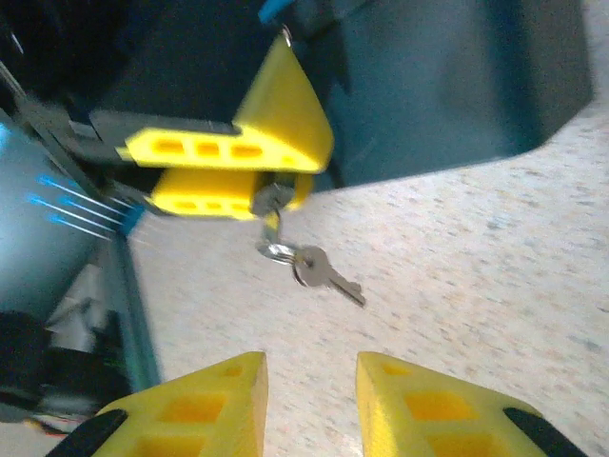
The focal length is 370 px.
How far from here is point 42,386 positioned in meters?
0.356

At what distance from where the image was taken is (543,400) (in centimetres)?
15.7

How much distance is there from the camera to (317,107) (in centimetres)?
12.4

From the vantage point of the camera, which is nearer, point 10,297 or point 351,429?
point 351,429

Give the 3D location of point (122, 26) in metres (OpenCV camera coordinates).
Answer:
(-0.053, -0.059, 0.105)

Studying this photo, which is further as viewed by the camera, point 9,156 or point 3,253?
point 3,253

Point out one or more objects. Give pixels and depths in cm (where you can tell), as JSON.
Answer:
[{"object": "key", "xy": [328, 274]}, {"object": "dark blue box", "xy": [447, 86]}, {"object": "small ring", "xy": [278, 251]}, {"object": "padlock", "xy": [271, 200], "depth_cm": 15.0}]

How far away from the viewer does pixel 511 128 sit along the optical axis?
0.354 feet

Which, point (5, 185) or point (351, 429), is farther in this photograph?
point (5, 185)

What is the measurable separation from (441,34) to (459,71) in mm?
12

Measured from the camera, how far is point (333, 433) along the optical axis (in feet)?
0.711

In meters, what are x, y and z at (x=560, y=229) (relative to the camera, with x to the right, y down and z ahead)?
(0.124, -0.001, 0.179)

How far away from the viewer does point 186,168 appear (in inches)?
5.90

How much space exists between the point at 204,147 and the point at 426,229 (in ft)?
0.523

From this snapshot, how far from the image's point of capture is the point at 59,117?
0.095m

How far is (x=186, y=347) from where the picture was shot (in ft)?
1.160

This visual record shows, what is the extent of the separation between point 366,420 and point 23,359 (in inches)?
15.36

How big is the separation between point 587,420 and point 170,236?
442mm
